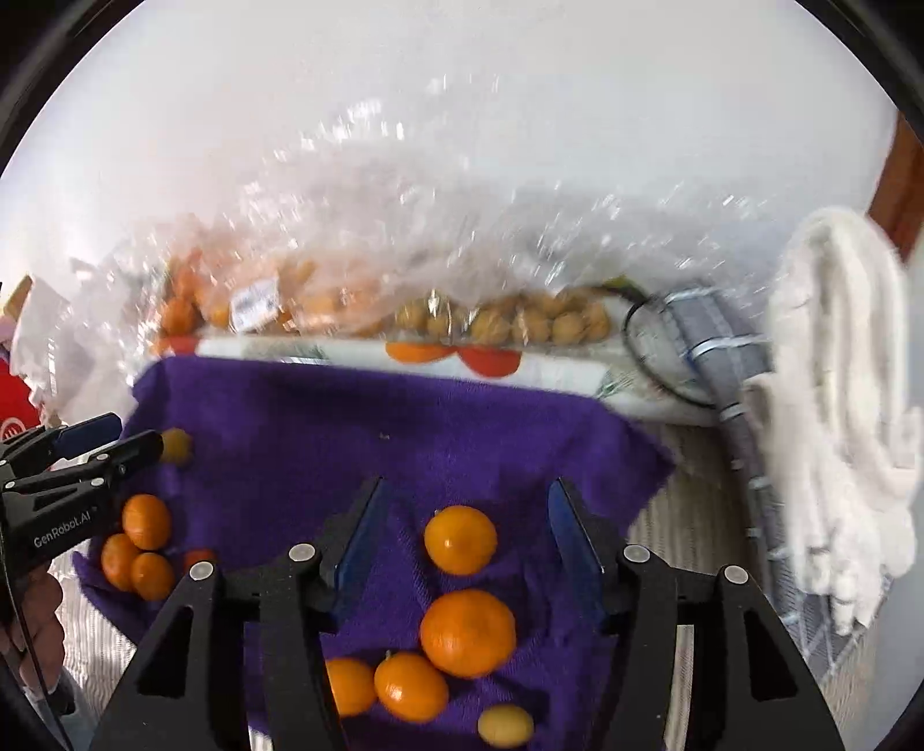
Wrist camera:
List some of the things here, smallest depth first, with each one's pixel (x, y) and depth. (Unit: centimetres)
1. orange fruit: [406, 684], 11.3 cm
2. orange fruit: [468, 633], 11.9 cm
3. orange fruit: [459, 540], 15.1 cm
4. orange fruit: [194, 556], 15.7 cm
5. yellow-green fruit: [177, 443], 18.4 cm
6. purple cloth: [279, 449], 20.0 cm
7. clear plastic bag: [374, 222], 22.2 cm
8. brown round fruit: [489, 327], 23.1 cm
9. brown round fruit: [568, 328], 23.4 cm
10. orange fruit: [178, 317], 23.6 cm
11. orange fruit: [186, 282], 24.1 cm

